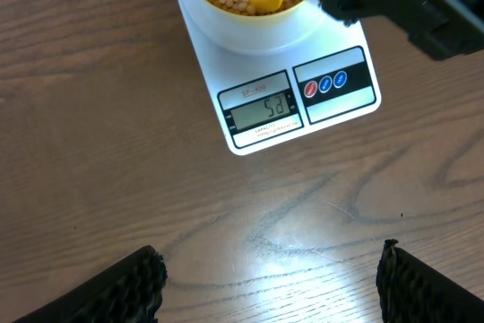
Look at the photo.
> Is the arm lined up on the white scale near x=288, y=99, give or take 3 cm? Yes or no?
Yes
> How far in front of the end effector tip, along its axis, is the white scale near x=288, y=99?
19.7 cm
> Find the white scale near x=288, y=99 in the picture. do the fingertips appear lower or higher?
Lower
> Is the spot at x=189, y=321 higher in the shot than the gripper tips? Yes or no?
No
